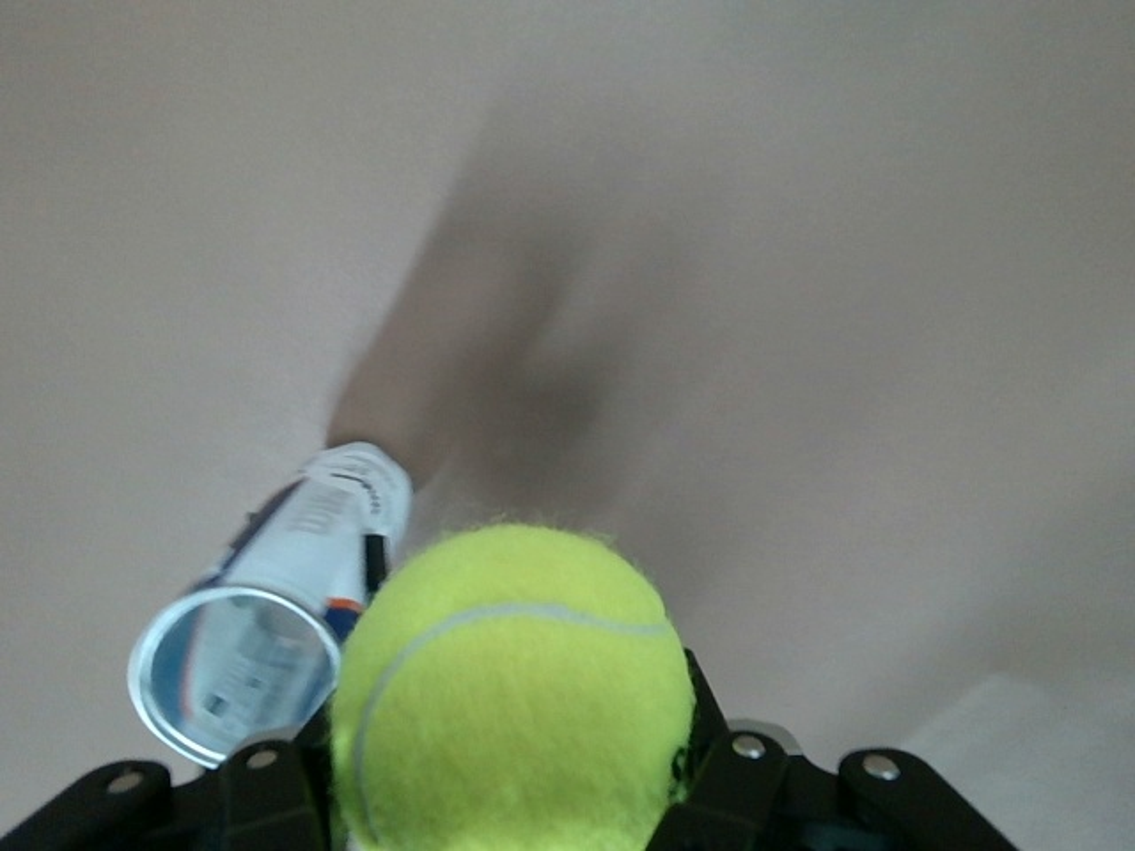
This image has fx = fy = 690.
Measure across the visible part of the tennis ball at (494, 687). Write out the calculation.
Actual size ≈ 6.0 cm
Edge pixels: (337, 687), (690, 687)
Apparent size = 690 - 337 = 353 px
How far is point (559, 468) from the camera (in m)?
0.446
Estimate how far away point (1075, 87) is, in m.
0.328
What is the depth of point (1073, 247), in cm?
36.5
